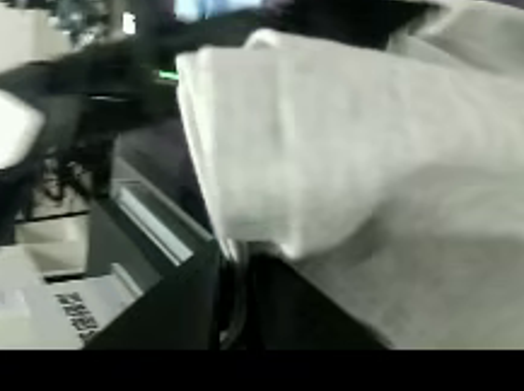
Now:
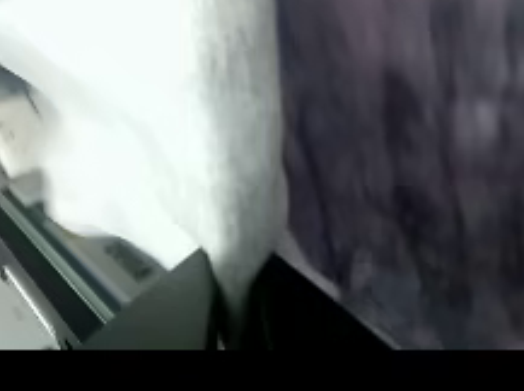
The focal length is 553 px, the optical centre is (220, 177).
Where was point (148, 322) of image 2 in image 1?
on the gripper
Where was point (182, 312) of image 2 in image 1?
on the gripper
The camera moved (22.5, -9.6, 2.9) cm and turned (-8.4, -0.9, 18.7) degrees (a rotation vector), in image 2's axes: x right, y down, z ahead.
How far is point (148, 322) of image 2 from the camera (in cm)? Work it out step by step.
In image 1: it moves with the camera, so can't triangulate
Depth by eye ≈ 10.8 cm
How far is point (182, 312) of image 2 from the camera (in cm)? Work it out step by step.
In image 1: it moves with the camera, so can't triangulate
Depth by eye ≈ 11.2 cm
